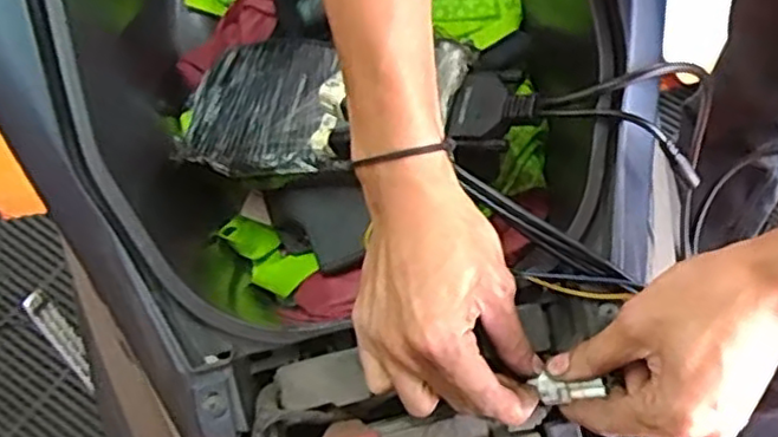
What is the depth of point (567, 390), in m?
0.399
